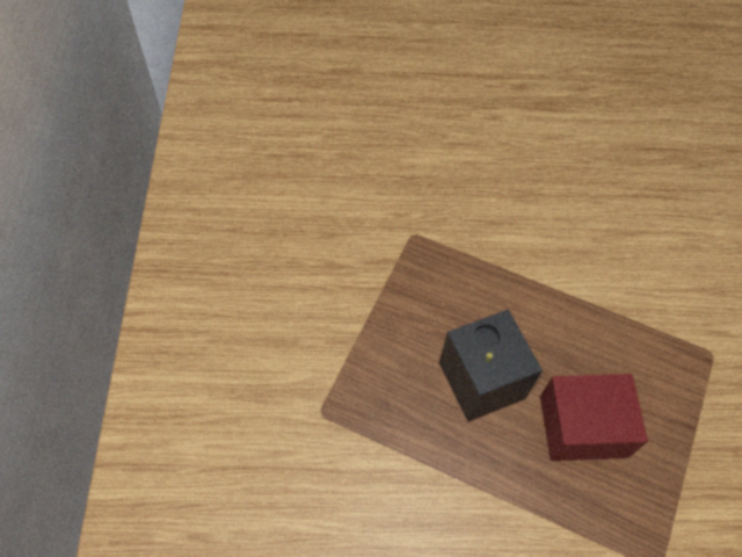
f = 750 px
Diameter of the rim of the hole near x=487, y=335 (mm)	25
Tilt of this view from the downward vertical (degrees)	30
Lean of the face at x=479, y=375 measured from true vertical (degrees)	89
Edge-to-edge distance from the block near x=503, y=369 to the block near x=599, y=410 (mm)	14
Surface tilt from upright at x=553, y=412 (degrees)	1
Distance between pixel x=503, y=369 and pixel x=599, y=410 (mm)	99
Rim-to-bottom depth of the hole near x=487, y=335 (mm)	9
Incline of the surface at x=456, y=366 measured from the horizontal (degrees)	90
